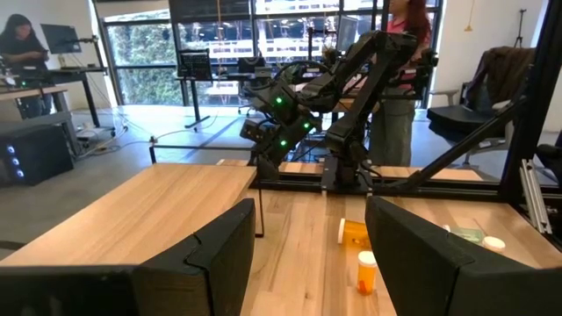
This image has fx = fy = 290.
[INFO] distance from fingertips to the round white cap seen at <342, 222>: 17.0 inches
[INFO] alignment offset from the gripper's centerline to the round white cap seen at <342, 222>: right by 3.8 inches / down by 9.0 inches
